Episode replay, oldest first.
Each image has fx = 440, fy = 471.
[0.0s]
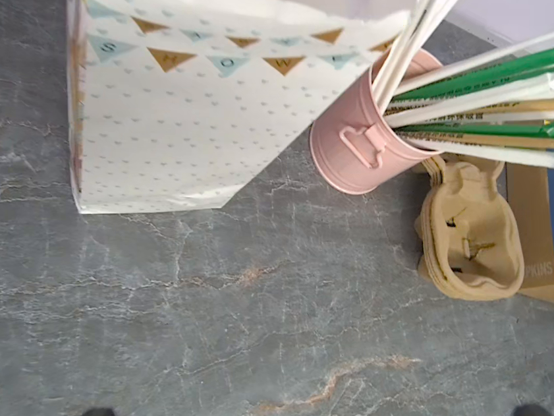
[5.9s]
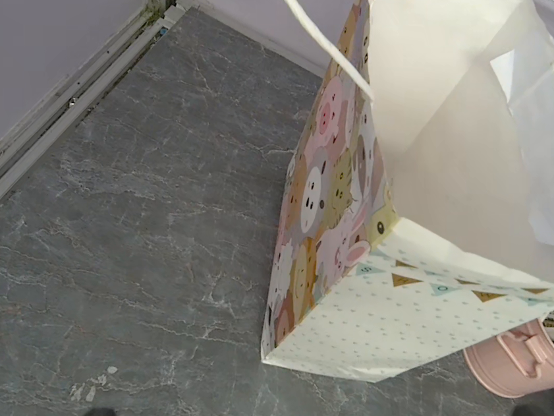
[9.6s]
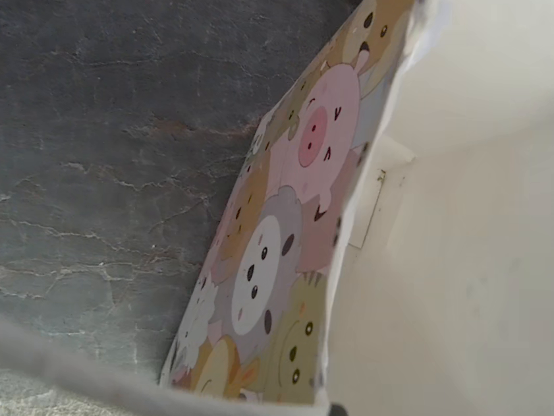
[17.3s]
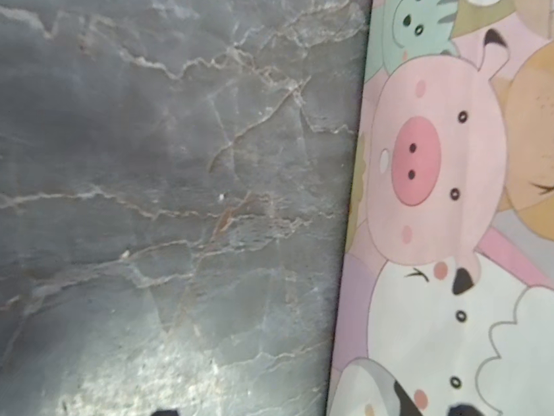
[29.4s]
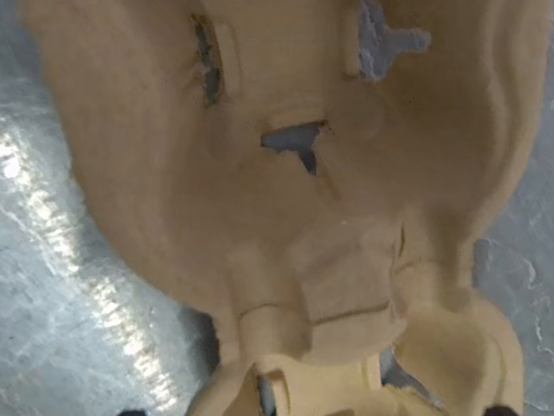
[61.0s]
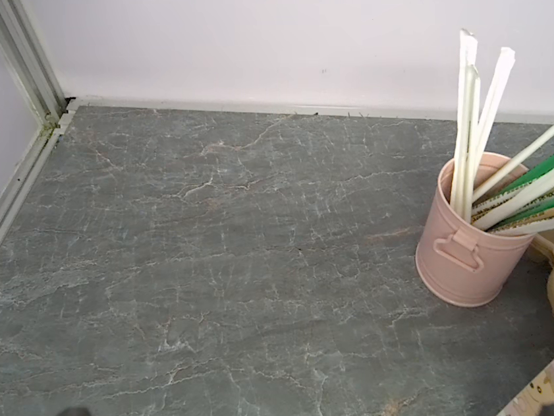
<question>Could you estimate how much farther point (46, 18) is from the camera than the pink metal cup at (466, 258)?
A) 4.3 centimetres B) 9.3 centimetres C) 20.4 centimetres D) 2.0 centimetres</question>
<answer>C</answer>
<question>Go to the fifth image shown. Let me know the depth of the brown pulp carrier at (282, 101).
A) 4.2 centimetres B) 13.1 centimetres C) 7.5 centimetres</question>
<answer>B</answer>
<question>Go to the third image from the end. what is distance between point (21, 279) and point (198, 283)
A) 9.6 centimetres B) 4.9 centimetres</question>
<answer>B</answer>
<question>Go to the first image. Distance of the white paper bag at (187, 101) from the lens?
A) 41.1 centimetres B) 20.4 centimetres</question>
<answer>B</answer>
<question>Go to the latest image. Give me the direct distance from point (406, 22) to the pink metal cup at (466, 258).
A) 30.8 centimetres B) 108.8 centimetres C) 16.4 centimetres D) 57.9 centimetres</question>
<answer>A</answer>
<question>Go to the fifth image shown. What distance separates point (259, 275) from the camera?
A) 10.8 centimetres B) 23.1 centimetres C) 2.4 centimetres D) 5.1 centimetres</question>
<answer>A</answer>
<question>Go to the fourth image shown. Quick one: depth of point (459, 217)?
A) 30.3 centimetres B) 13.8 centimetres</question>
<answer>B</answer>
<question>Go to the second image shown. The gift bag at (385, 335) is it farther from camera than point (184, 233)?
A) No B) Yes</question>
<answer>A</answer>
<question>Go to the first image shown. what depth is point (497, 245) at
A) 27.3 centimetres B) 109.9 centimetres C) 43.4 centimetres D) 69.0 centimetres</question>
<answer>C</answer>
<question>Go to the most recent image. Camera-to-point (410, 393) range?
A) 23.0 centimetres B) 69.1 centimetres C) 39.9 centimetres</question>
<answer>C</answer>
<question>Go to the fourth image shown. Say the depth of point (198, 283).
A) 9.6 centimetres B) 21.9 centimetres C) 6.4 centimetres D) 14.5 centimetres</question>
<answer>D</answer>
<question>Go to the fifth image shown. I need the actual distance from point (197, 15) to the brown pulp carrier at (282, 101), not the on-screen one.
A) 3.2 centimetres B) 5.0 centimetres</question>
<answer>A</answer>
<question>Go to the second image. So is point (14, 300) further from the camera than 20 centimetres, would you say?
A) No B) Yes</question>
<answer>B</answer>
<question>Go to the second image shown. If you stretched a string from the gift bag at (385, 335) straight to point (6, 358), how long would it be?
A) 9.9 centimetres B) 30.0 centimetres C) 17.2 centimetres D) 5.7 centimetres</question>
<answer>B</answer>
